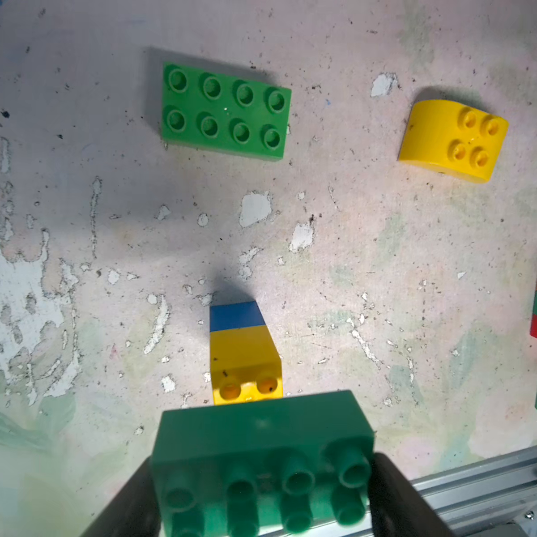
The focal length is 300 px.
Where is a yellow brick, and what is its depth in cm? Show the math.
Pixel: (452, 138)
Endpoints: (407, 125), (499, 152)
Size in the image = √((499 - 407)² + (152 - 125)²) = 96 px
Physical size ≈ 5.8 cm
Distance from the camera = focal length × physical size / size in the image = 300 × 5.8 / 96 = 18.1 cm
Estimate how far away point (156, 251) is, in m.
0.182
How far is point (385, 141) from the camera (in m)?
0.187
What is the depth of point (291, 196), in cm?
18.7
